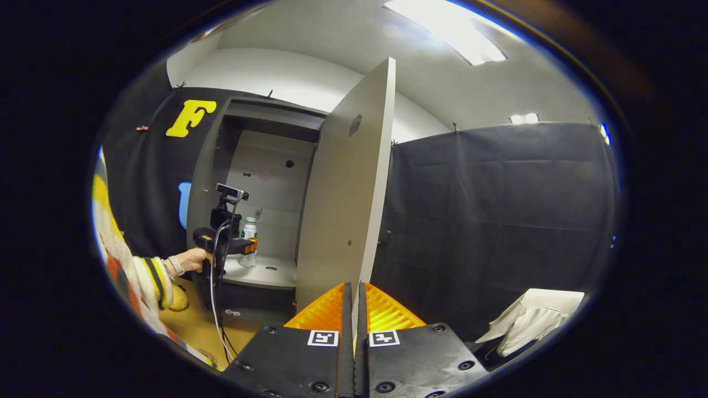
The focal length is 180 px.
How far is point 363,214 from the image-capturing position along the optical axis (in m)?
0.173

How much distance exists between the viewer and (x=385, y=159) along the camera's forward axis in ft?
0.560

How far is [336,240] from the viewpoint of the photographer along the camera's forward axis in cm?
21.9

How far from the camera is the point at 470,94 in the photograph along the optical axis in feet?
4.621

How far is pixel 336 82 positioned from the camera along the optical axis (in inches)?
49.41

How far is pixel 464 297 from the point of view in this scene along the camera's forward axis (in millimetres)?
655

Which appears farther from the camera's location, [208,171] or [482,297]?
[482,297]

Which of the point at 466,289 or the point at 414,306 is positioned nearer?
the point at 466,289

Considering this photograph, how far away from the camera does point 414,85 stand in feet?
5.152

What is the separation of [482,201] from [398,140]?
38.22 inches

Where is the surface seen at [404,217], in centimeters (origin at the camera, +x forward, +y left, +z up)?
(106.0, -28.4, -15.9)

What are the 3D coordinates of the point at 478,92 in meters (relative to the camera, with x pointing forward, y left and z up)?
(1.323, -1.320, 1.276)

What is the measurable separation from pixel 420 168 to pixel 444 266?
2.167 ft

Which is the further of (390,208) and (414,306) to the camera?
(390,208)

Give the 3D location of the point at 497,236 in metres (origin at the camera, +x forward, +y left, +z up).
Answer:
(0.638, -0.654, -0.223)

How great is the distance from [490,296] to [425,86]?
7.026 feet

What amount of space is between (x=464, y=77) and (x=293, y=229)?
207.3cm

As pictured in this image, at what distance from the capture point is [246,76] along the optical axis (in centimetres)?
87.4

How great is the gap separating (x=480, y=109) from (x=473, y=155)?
5.027 ft

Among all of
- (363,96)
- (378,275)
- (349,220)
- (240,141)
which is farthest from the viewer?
(378,275)

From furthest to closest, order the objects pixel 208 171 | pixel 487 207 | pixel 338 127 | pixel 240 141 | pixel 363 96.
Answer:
pixel 487 207
pixel 240 141
pixel 208 171
pixel 338 127
pixel 363 96

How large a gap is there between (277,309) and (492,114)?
2.790 m

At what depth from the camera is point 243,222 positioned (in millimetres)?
585
